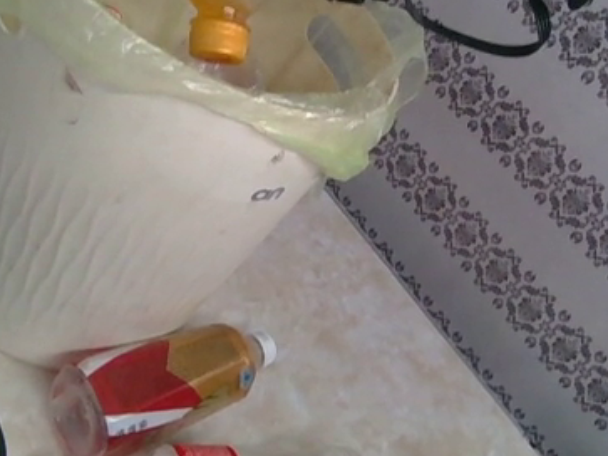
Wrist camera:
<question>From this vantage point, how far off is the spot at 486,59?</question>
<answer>It's roughly 76.9 centimetres from the lens.</answer>
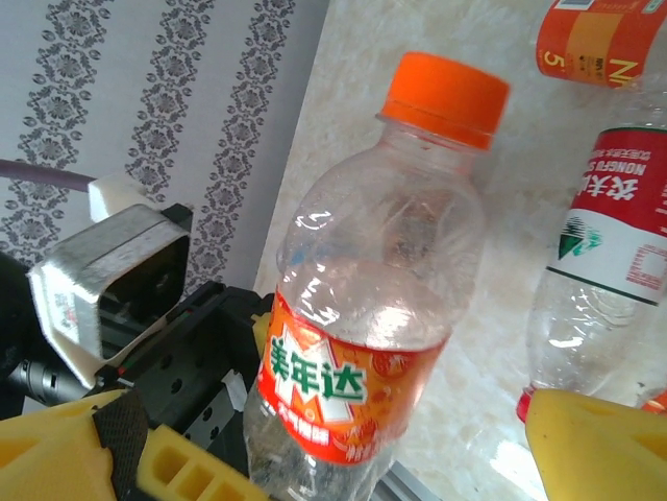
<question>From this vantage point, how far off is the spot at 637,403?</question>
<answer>It's roughly 25.5 centimetres from the lens.</answer>
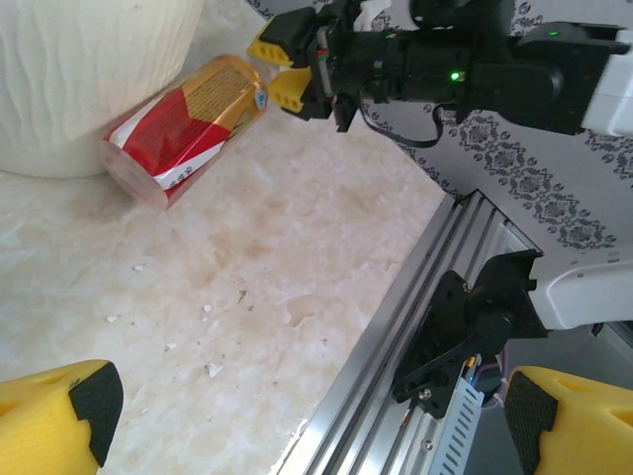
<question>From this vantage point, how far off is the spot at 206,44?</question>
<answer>It's roughly 54.0 centimetres from the lens.</answer>
